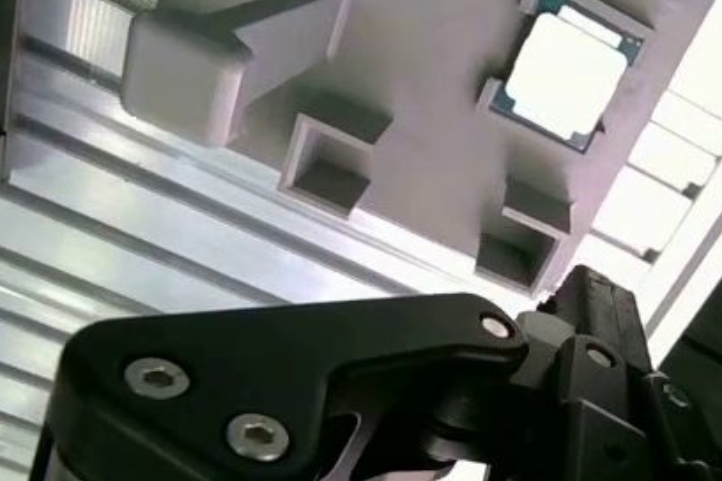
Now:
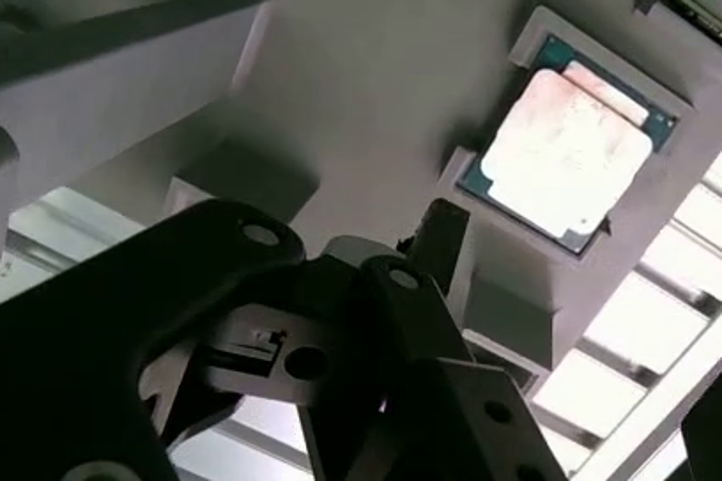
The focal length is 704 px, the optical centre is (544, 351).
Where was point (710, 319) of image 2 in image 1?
[692, 201]
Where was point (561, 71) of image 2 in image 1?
[556, 14]
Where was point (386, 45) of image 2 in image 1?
[433, 10]
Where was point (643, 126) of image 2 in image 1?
[618, 48]
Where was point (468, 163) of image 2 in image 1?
[496, 89]
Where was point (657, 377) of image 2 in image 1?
[657, 254]
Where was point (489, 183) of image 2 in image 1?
[512, 102]
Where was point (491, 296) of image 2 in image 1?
[523, 193]
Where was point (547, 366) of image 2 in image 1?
[566, 232]
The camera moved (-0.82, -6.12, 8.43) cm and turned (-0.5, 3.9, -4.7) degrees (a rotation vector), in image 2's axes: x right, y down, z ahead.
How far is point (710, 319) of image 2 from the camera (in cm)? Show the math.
Same point in image 1: (692, 201)
Lens distortion: small
Corrected for the turn = (692, 201) rotated by (0.5, -3.9, 4.7) degrees = (655, 207)
Disparity in y = 207 - 319 = -112 px
Pixels from centre = 207 - 351 = -144 px
Depth = (focal length · move down - pixels from centre · move ahead) / disparity = (704 · (-6.12) - (-144) · 8.43) / (-112) = (-4308.48 - (-1213.92)) / (-112) = -3094.56 / (-112) = 27.6 cm
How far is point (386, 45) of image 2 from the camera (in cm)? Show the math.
Same point in image 1: (433, 10)
Lens distortion: small
Corrected for the turn = (433, 10) rotated by (0.5, -3.9, 4.7) degrees = (412, -12)
Disparity in y = -12 - 45 = -57 px
Pixels from centre = -12 - 351 = -363 px
Depth = (focal length · move down - pixels from centre · move ahead) / disparity = (704 · (-6.12) - (-363) · 8.43) / (-57) = (-4308.48 - (-3060.09)) / (-57) = -1248.39 / (-57) = 21.9 cm
